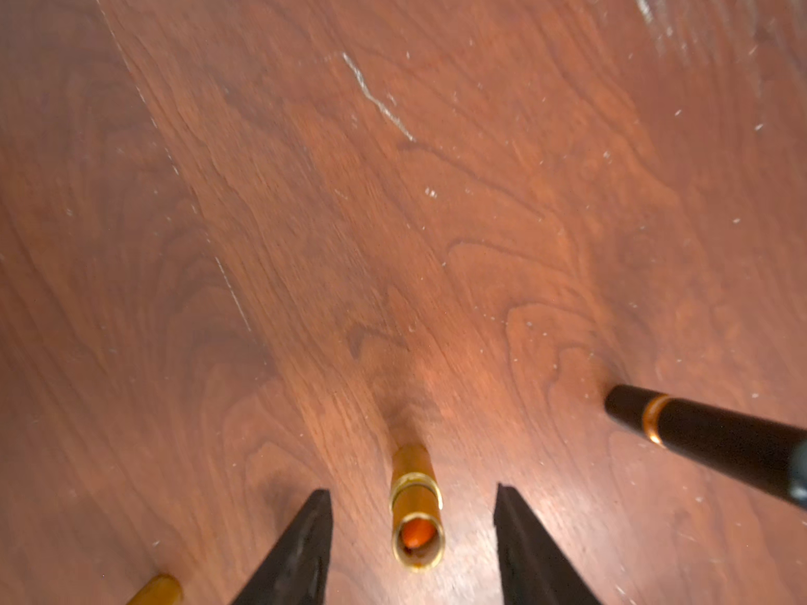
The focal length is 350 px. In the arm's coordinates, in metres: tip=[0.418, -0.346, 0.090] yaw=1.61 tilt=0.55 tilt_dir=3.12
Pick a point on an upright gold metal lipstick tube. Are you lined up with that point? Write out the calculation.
Upright gold metal lipstick tube: pixel (415, 512)
Going straight down, the gripper lands at: (412, 428)
Gap right in the picture ~ 0.001 m
Gap up in the picture ~ -0.011 m
Picture right, in the arm's axes = (cos(yaw), sin(yaw)) = (cos(1.61), sin(1.61)) = (-0.039, 0.999)
Picture up, in the arm's axes = (-sin(yaw), cos(yaw)) = (-0.999, -0.039)
Move = gap right * picture right + gap up * picture up = 0.001 * (-0.039, 0.999) + (-0.011) * (-0.999, -0.039) = (0.011, 0.001) m
New position = tip + move = (0.418, -0.346) + (0.011, 0.001) = (0.429, -0.345) m
Distance to move = sqrt(0.011**2 + 0.001**2) = 0.011 m
Lined up (within 0.02 m)? 0.011 < 0.02, so yes
